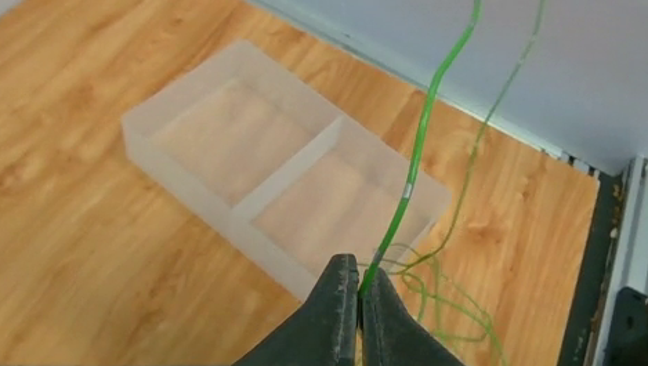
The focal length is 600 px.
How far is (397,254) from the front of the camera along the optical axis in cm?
61.1

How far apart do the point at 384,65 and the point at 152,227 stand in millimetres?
408

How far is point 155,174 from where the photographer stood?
60.0 cm

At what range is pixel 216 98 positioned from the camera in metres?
0.681

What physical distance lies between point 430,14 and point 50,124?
1.534ft

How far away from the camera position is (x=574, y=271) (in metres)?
0.645

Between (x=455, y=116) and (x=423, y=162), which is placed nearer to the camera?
(x=423, y=162)

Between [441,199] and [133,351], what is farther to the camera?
[441,199]

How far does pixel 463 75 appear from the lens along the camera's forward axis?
2.664 feet

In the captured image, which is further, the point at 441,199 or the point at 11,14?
the point at 11,14

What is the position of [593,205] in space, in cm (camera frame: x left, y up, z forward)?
(-32.9, -2.7, 70.6)

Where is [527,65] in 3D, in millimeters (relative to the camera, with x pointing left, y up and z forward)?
(-262, 150, 754)

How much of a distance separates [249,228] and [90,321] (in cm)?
15.6

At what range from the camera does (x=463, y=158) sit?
70.7 cm

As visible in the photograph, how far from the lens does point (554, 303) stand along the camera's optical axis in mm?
617

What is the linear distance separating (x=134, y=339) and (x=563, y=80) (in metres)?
0.582

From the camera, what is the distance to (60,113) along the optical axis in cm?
63.2
